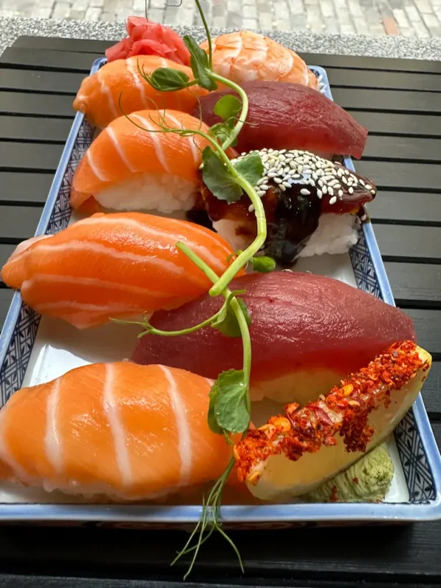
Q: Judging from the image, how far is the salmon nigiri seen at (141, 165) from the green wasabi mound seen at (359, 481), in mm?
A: I'd say 148 millimetres.
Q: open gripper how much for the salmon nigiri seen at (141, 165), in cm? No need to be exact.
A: Close to 4 centimetres.
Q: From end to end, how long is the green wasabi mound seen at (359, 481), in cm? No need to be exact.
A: My estimate is 3 centimetres.
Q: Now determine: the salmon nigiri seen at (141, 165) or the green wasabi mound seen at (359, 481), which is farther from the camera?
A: The salmon nigiri lies farther out.
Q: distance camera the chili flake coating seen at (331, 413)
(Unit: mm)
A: I'd estimate 201 millimetres.
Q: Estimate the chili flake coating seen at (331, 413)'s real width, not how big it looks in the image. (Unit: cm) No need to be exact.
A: 2 centimetres or so.
